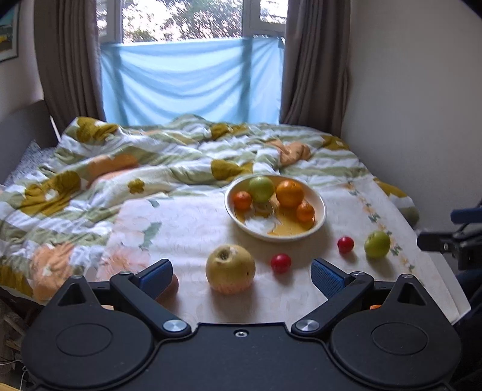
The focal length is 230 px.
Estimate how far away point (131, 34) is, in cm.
102.2
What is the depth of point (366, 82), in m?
1.000
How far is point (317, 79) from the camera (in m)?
1.254
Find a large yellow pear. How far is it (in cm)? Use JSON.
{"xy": [230, 268], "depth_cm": 27.8}
